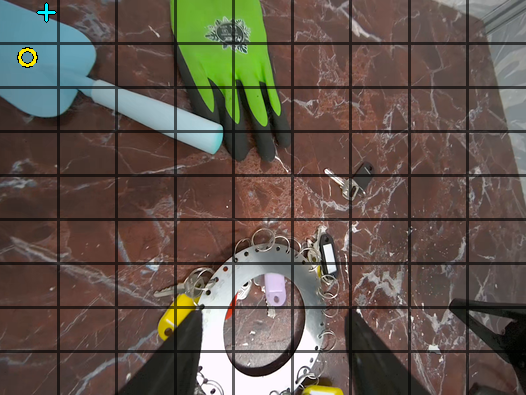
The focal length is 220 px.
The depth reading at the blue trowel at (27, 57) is 0.17 meters.
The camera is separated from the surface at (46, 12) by 0.19 meters.
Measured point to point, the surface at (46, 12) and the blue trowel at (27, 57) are 0.05 meters apart.
